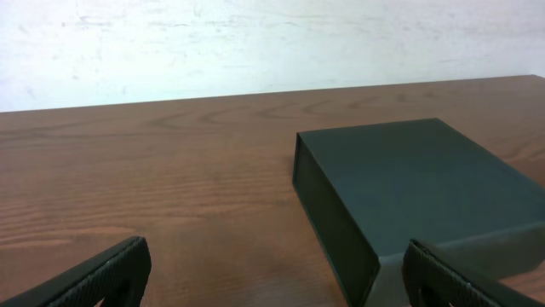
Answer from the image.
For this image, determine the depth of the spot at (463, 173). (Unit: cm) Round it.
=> Its depth is about 27 cm.
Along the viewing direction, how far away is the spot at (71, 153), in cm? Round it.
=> The spot at (71, 153) sits about 41 cm away.
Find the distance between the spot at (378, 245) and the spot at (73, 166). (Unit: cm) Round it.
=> It comes to 41 cm.
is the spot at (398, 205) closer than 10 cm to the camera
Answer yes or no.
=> No.
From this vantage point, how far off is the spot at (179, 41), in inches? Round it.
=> About 21 in.
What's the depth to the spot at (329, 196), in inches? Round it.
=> Estimated at 10 in.
